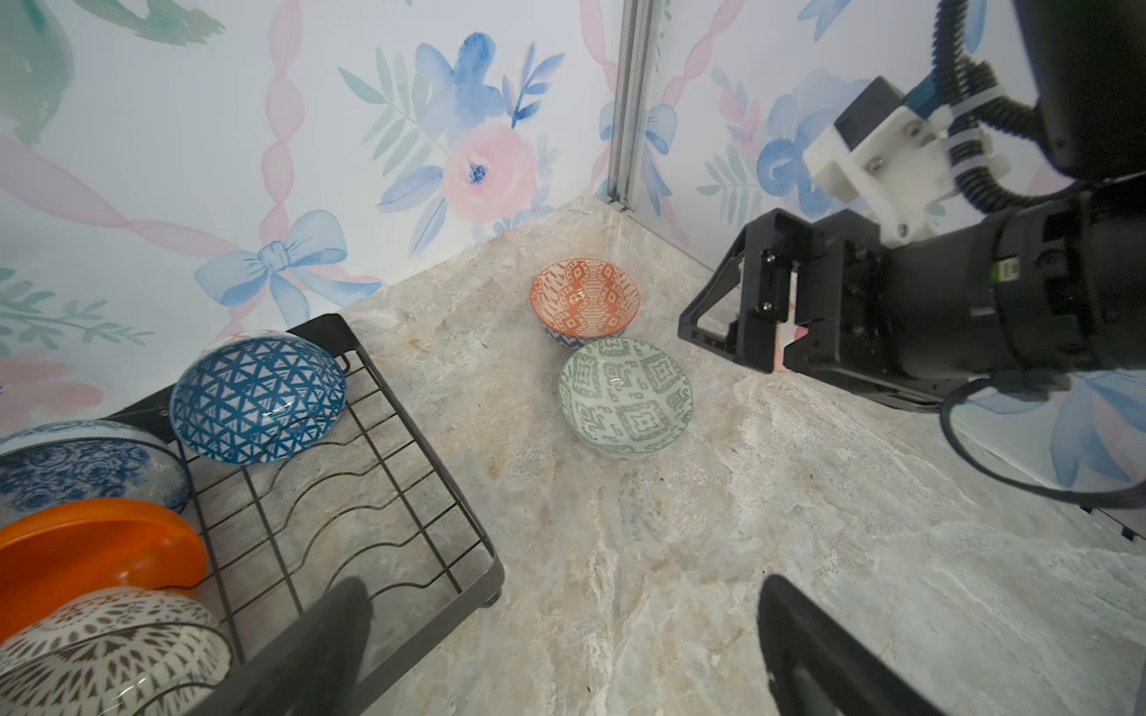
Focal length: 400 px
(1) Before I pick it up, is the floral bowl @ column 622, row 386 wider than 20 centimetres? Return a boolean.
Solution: False
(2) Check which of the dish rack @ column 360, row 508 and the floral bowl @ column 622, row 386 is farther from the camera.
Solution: floral bowl
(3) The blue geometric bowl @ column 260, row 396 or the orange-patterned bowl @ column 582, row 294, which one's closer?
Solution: blue geometric bowl
